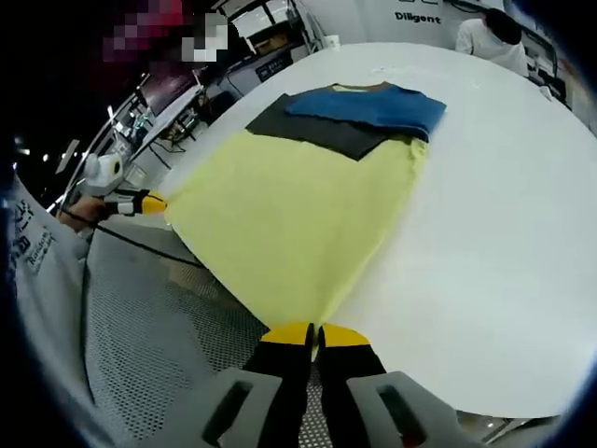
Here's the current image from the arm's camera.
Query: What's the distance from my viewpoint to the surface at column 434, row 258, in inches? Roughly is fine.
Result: About 6 in
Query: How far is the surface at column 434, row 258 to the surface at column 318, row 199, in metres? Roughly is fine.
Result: About 0.14 m
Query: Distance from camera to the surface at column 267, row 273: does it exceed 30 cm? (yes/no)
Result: No
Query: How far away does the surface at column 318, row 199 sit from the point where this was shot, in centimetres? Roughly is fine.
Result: About 22 cm
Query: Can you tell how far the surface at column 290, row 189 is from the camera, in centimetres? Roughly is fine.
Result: About 24 cm
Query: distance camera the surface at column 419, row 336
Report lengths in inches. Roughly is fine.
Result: About 5 in
